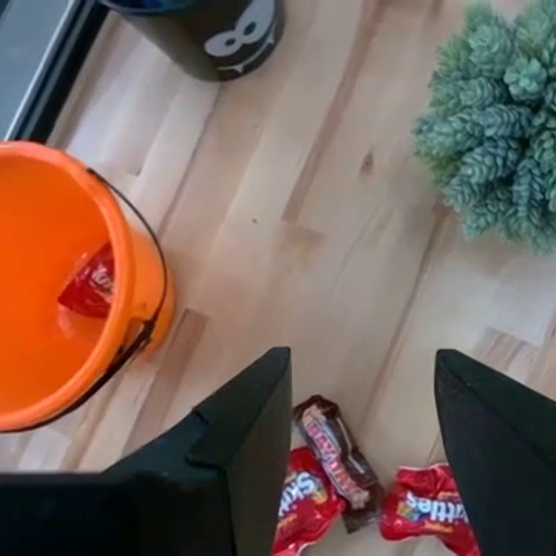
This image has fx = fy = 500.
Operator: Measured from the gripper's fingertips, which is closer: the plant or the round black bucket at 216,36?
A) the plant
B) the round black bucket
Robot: A
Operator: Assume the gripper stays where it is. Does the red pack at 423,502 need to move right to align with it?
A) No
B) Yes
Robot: A
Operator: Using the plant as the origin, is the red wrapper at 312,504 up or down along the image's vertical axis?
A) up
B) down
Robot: B
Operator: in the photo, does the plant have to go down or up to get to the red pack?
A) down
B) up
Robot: A
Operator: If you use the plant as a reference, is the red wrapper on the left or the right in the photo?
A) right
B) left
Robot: B
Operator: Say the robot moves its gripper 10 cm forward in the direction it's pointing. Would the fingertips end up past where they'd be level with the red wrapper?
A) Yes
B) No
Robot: B
